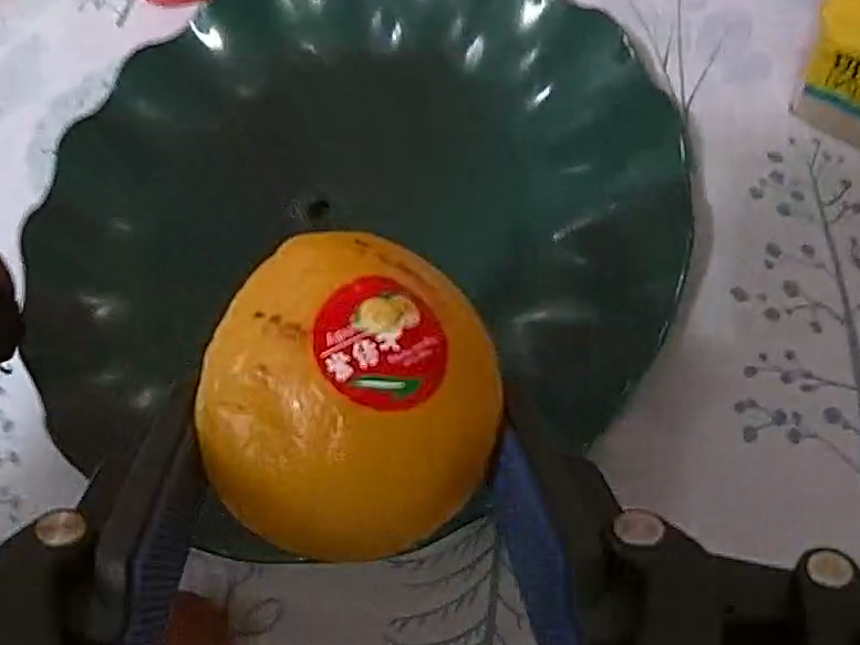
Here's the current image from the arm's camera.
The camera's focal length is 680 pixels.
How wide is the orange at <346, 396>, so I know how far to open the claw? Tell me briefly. Around 0.046 m, I'd say.
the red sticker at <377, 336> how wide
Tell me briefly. Around 0.020 m, I'd say.
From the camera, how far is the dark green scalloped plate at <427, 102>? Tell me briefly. About 0.251 m from the camera.
